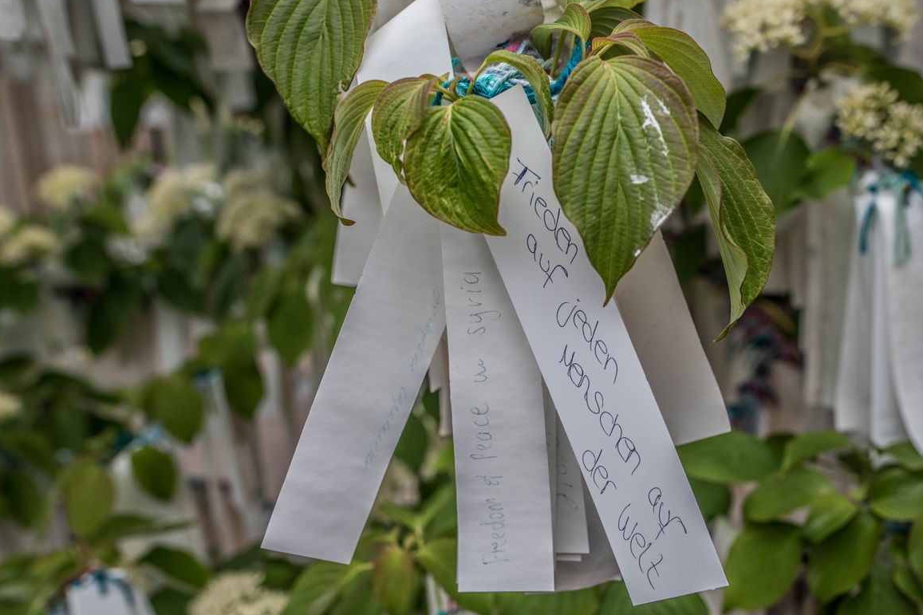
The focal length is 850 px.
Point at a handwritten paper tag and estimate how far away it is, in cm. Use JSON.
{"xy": [597, 382], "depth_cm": 27.9}
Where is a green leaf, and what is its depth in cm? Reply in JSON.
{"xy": [621, 156], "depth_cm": 24.8}
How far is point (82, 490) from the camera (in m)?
0.623
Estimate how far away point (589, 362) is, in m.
0.278
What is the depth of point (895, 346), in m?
0.439
